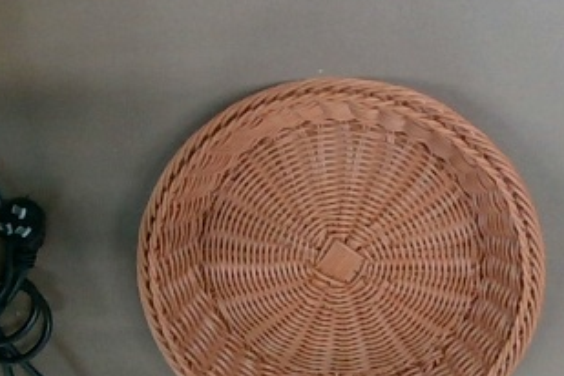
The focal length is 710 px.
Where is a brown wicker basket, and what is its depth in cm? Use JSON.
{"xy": [345, 256], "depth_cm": 55.4}
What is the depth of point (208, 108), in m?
0.54
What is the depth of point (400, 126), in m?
0.51
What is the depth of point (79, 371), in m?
0.61
